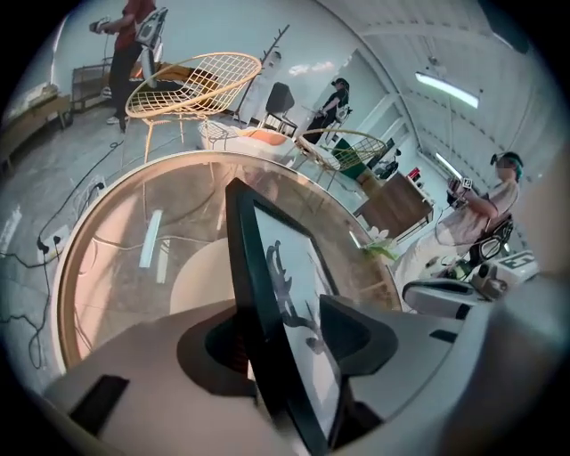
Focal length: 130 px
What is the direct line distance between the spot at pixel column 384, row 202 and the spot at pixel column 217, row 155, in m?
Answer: ~1.349 m.
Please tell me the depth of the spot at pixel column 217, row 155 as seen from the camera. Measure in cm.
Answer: ~25.3 cm.
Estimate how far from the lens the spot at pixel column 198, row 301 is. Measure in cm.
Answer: ~27.2 cm.
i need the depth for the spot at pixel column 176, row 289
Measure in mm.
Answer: ~257 mm.
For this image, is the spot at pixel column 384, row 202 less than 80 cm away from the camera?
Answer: No.
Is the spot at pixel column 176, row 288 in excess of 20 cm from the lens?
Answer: Yes.
